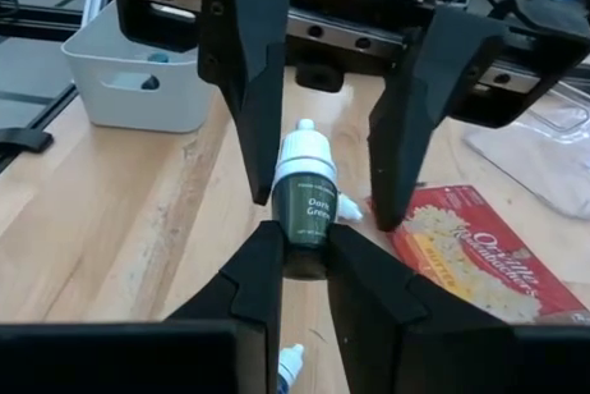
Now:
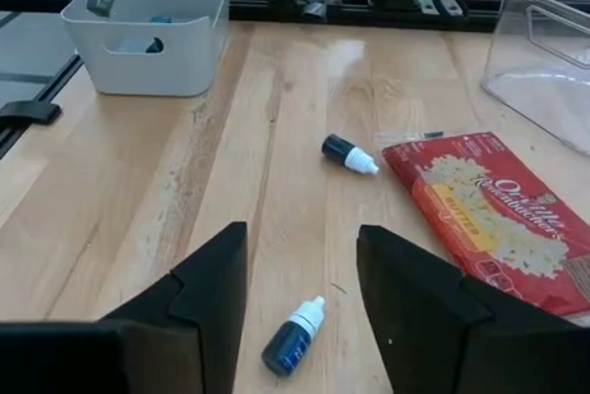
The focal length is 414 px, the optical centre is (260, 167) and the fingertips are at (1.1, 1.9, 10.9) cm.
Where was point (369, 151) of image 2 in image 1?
[354, 198]
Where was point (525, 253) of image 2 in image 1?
[500, 309]
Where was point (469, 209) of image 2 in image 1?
[447, 260]
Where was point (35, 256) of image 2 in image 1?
[15, 287]
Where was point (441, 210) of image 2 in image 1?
[421, 260]
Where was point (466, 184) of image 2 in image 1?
[446, 236]
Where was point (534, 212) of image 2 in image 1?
[510, 267]
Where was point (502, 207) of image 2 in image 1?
[479, 261]
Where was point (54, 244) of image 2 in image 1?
[36, 276]
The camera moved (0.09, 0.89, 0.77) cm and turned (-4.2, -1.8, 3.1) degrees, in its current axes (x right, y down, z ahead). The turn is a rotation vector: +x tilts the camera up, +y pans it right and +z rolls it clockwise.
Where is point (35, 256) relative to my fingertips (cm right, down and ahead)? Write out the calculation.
Same point in image 1: (15, 287)
Lens distortion: small
With the camera's turn undone = (15, 287) rotated by (4.2, 1.8, -3.1) degrees = (42, 265)
Shift in y = 265 - 256 = 9 px, too small to triangulate
Depth by eye ≈ 28.1 cm
Right of the camera ≈ -15.5 cm
Down from the camera ≈ 6.1 cm
From the fingertips = (right, down, depth) - fingertips = (-15.5, 6.1, 28.1) - (1.1, 1.9, 10.9) = (-16.6, 4.2, 17.2) cm
Between the fingers? no
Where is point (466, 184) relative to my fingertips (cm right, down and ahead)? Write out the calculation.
Same point in image 1: (446, 236)
Lens distortion: small
With the camera's turn undone = (446, 236) rotated by (4.2, 1.8, -3.1) degrees = (463, 195)
Shift in y = 195 - 184 = 11 px
Pixels from centre = 195 - 167 = 28 px
Depth = (focal length · move down - pixels from centre · move ahead) / shift = (414 · 0.89 - 28 · 0.77) / 11 = (368.46 - 21.56) / 11 = 346.9 / 11 = 31.5 cm
Right of the camera = (x - centre x) · depth / focal length = (466 - 260) · 31.5 / 414 = 15.7 cm
Down from the camera = (y - centre y) · depth / focal length = (184 - 167) · 31.5 / 414 = 1.3 cm
From the fingertips = (right, down, depth) - fingertips = (15.7, 1.3, 31.5) - (1.1, 1.9, 10.9) = (14.6, -0.6, 20.6) cm
Between the fingers? no
